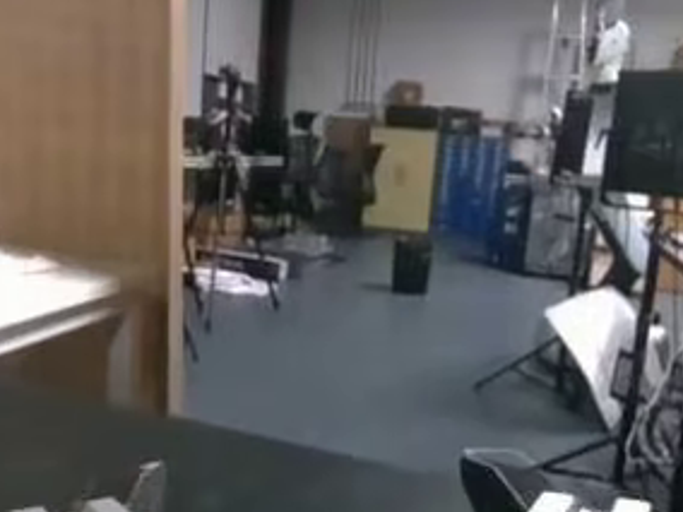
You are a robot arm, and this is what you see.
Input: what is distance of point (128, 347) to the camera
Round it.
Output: ~51 in
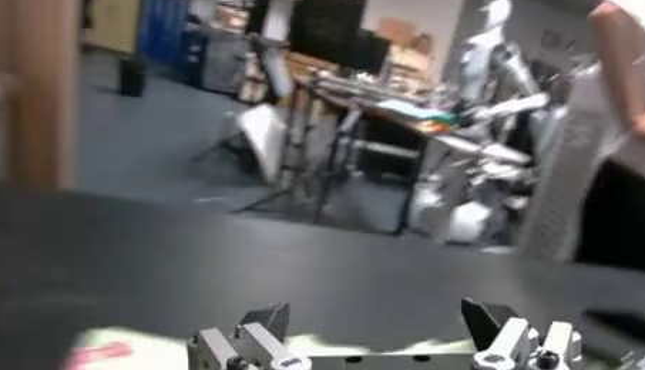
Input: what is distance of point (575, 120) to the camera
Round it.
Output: ~56 in
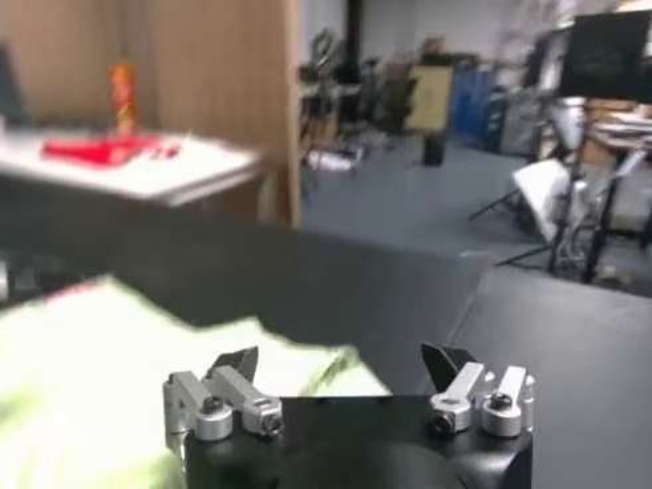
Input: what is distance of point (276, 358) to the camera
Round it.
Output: ~15 in
